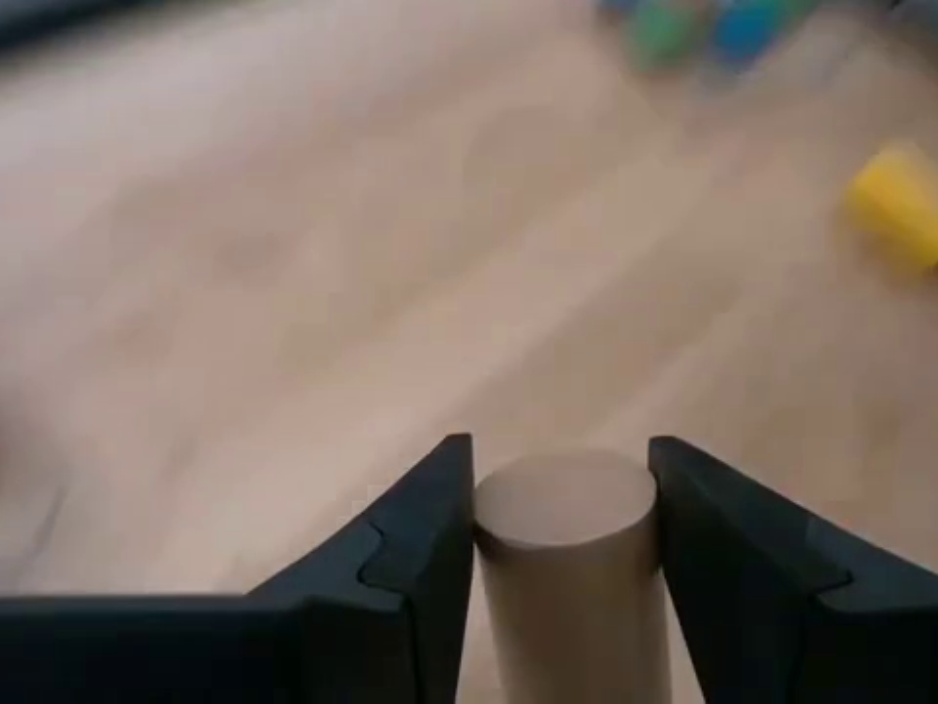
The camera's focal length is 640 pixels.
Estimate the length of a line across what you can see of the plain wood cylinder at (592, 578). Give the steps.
Physical size ≈ 2.6 cm
Edge pixels: (486, 587), (658, 574)
Size in pixels = √((658 − 486)² + (587 − 574)²) = 172 px
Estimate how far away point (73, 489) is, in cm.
22.7
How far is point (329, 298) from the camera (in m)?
0.280
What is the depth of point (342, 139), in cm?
32.7
